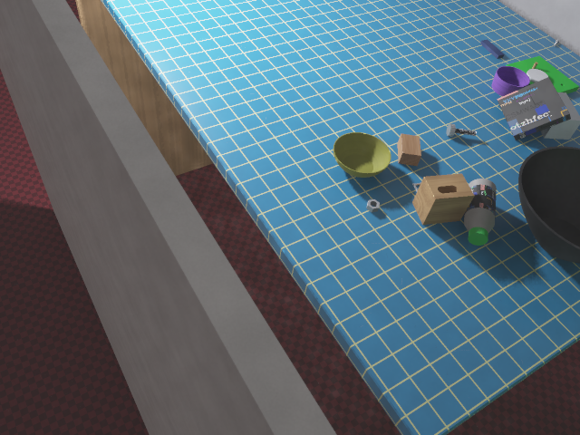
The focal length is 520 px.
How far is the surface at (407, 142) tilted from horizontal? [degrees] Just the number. 0
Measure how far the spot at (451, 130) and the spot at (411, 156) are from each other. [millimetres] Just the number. 127
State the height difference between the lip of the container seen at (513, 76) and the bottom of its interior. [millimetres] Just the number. 32
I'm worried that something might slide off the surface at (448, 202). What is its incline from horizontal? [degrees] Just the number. 88
